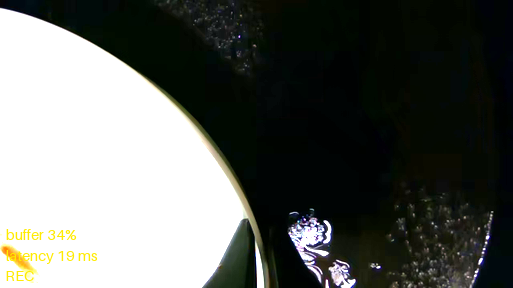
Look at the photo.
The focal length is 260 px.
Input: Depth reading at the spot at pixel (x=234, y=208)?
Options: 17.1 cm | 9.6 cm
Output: 9.6 cm
